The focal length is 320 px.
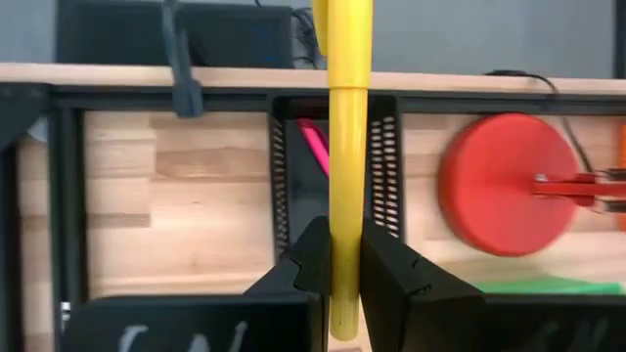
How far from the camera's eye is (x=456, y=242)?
1.093ft

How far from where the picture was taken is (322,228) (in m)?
0.094

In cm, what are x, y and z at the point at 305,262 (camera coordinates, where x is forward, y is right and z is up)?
(7.2, -0.2, -1.9)

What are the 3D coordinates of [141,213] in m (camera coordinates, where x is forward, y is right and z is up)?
(0.294, -0.163, -0.033)

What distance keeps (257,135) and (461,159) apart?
199mm

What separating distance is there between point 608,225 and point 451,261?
0.192m

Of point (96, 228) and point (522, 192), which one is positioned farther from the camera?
point (522, 192)

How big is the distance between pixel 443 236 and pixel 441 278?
0.951ft

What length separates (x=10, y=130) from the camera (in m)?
0.258

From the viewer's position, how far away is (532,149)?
0.312m

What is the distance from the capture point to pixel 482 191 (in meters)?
0.308

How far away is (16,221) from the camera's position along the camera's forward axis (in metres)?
0.271

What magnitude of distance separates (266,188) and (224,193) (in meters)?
0.040

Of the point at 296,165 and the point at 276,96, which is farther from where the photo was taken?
the point at 296,165

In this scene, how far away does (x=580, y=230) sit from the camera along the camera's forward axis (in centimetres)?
35.0

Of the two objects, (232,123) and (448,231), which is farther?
(448,231)

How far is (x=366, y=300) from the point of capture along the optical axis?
88 mm
